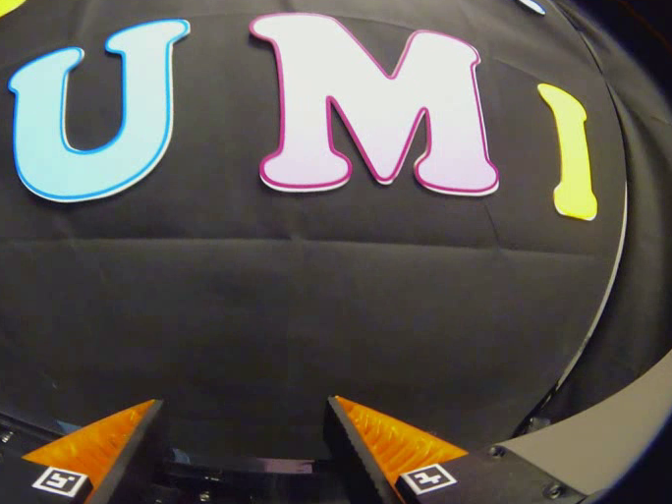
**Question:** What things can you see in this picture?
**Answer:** There are blue, pink and yellow letters on creased black cloth, and two gripper fingers with orange pads and black-and-white marker tags.

**Question:** How far do you reckon the creased black cloth wall at (241, 300) is from the spot at pixel (434, 114) (mm)? Answer in JSON.
**Answer:** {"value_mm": 420}

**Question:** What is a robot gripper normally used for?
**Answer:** Grasping and holding objects

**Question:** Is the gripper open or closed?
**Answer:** Open

**Question:** How much more remote from the camera is the creased black cloth wall at (241, 300) than the small square black-and-white marker tag at (59, 481) (mm)? Answer in JSON.
**Answer:** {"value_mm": 395}

